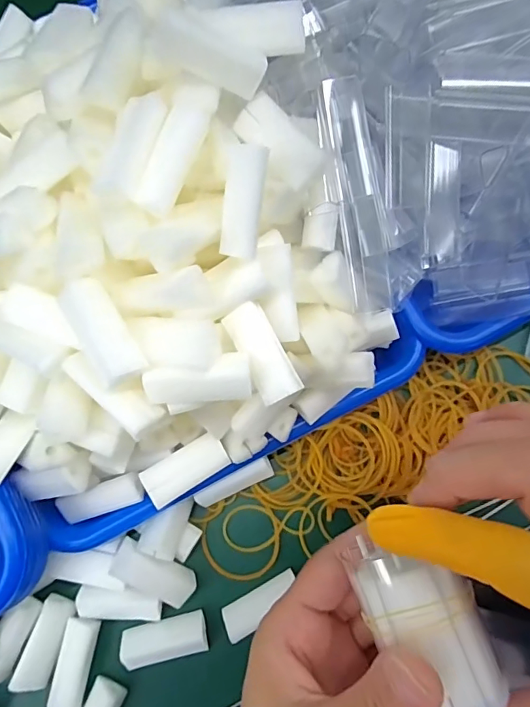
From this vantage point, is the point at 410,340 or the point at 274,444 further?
the point at 410,340

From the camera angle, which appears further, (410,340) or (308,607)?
(410,340)

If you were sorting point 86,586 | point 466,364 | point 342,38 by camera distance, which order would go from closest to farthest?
point 342,38 → point 86,586 → point 466,364

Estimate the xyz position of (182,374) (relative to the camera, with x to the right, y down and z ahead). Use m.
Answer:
(-0.035, 0.009, 0.203)

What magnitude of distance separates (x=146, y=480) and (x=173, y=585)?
63 millimetres

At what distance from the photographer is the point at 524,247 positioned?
10.88 inches

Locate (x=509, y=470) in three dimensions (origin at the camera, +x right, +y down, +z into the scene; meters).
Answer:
(0.076, 0.036, 0.150)

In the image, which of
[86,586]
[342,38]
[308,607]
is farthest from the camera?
[86,586]

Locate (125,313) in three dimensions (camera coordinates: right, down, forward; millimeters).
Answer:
(-59, -17, 206)

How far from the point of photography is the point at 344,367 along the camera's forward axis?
0.758 ft

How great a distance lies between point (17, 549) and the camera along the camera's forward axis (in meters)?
0.232

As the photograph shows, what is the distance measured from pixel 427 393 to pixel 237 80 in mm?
196

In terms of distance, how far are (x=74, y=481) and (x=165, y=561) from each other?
0.230ft

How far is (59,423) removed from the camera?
208 millimetres

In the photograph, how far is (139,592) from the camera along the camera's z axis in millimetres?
265

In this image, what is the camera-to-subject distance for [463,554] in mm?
150

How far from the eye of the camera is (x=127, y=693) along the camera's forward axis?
0.882 feet

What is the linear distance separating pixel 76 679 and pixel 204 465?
13.5 cm

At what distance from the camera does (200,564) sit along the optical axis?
28.1 cm

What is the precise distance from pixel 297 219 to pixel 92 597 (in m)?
0.235

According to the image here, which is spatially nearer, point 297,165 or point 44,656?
point 297,165

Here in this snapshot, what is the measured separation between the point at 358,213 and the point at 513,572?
0.168m

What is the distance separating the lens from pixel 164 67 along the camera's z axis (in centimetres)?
21.2
